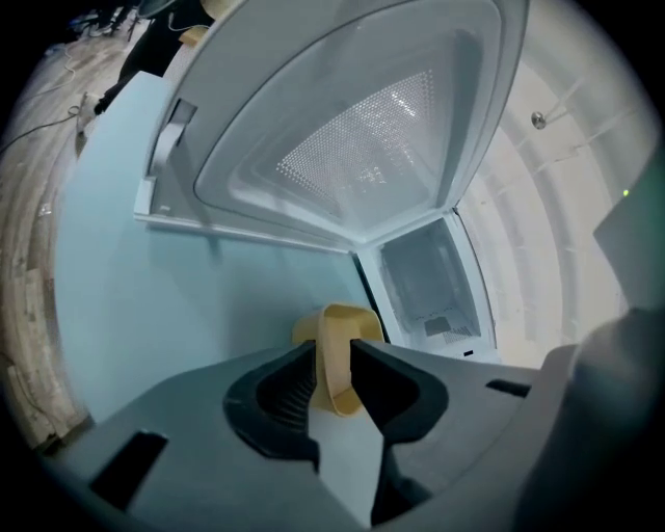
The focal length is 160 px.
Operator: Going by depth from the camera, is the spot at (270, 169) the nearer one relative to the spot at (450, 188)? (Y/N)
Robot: Y
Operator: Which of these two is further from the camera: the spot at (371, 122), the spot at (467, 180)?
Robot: The spot at (467, 180)
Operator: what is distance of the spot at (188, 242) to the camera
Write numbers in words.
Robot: Ninety-five millimetres
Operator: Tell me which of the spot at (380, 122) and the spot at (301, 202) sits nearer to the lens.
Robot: The spot at (380, 122)
